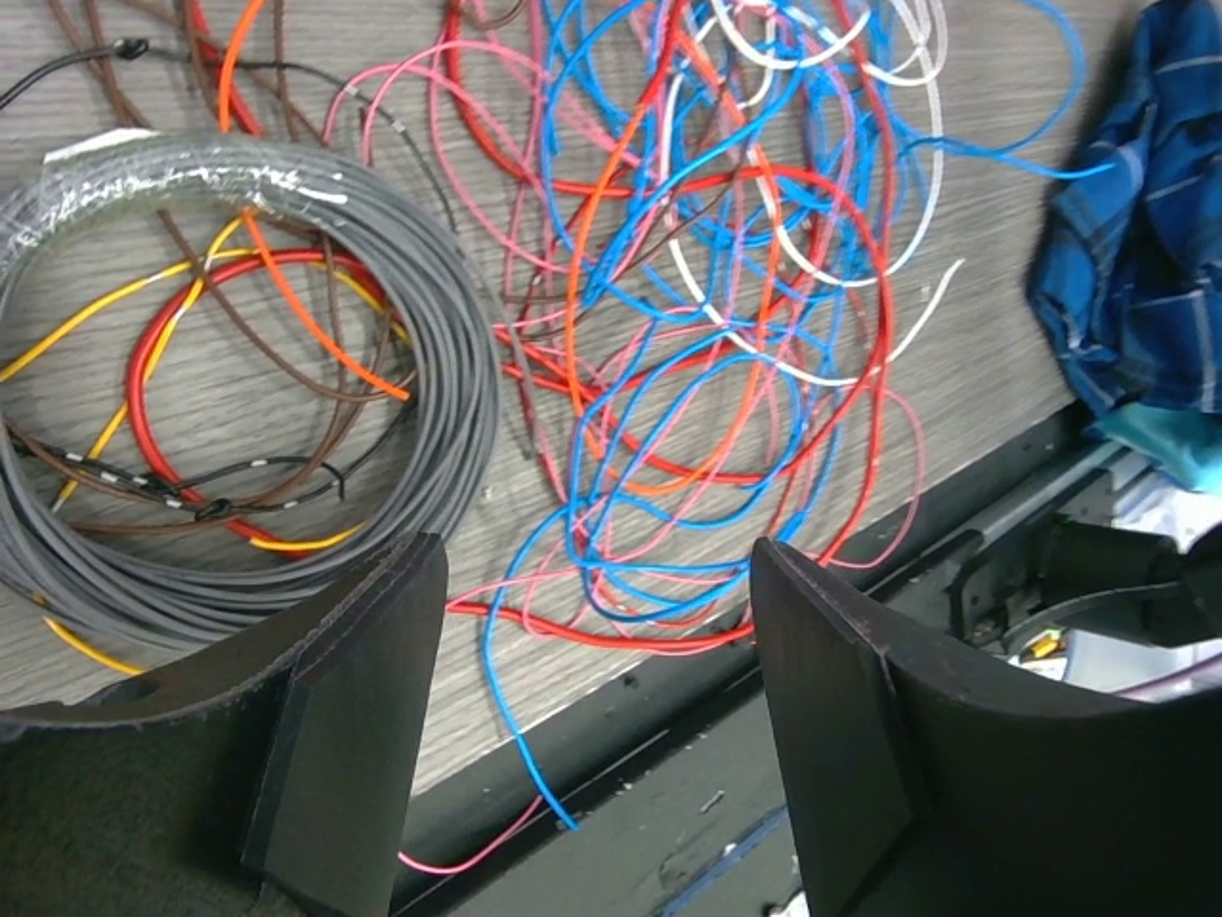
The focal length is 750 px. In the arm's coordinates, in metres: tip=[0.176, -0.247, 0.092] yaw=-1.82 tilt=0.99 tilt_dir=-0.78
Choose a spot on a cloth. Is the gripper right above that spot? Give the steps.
Cloth: pixel (1127, 277)
Spot straight below the gripper: (456, 519)
Error right in the image ~ 0.432 m
Error up in the image ~ 0.108 m
Image right, in the arm's axes = (cos(yaw), sin(yaw)) = (cos(-1.82), sin(-1.82)) = (-0.247, -0.969)
Image up, in the arm's axes = (-sin(yaw), cos(yaw)) = (0.969, -0.247)
Move = error right * image right + error up * image up = 0.432 * (-0.247, -0.969) + 0.108 * (0.969, -0.247) = (-0.002, -0.445) m
Target = tip + move = (0.176, -0.247) + (-0.002, -0.445) = (0.174, -0.692) m
Distance to move = sqrt((-0.002)**2 + (-0.445)**2) = 0.445 m
Lined up (within 0.02 m)? 0.445 >= 0.02, so no
